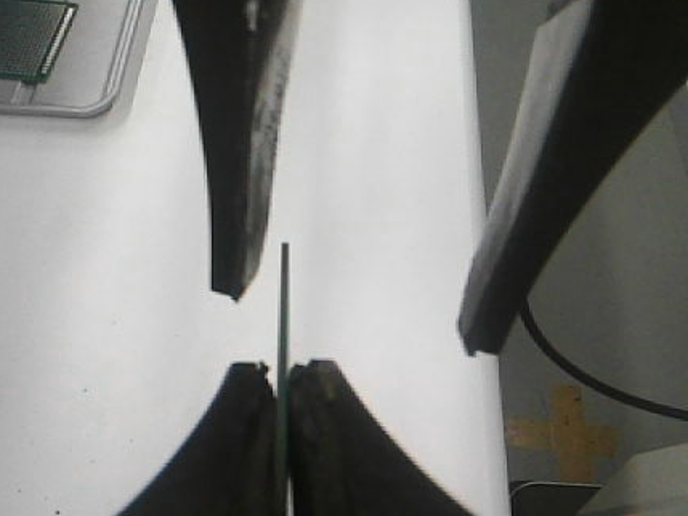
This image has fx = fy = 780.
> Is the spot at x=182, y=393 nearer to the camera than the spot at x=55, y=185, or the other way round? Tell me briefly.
The spot at x=182, y=393, I think.
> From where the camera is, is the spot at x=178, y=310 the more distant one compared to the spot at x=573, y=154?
yes
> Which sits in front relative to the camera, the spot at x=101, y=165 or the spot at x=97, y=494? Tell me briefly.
Closer: the spot at x=97, y=494
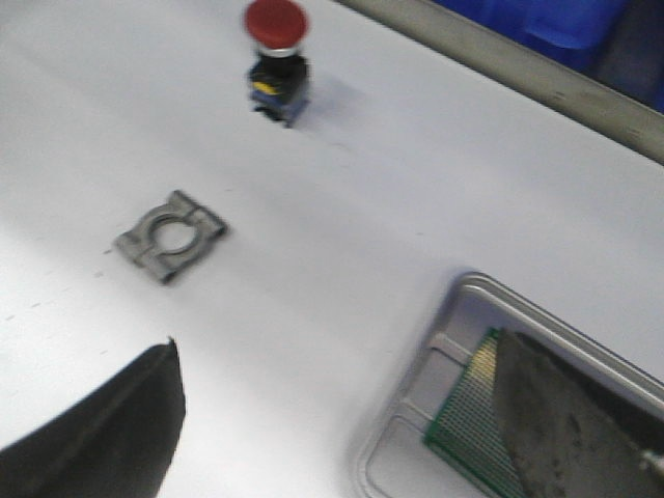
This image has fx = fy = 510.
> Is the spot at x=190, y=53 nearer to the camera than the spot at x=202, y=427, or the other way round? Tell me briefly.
The spot at x=202, y=427, I think.
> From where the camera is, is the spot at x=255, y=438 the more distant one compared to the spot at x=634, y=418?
yes
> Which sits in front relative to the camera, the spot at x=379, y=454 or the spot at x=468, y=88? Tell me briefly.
Closer: the spot at x=379, y=454
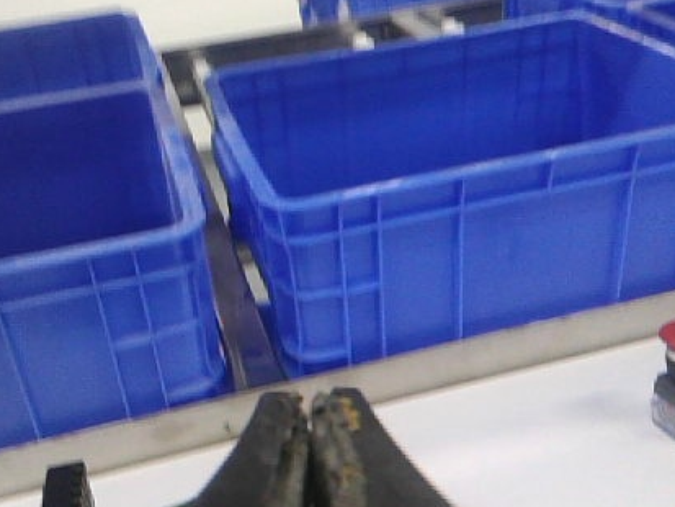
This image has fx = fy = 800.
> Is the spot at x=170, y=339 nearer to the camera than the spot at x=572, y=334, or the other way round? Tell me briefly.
The spot at x=170, y=339, I think.
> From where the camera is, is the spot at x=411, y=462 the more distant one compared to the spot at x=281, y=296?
no
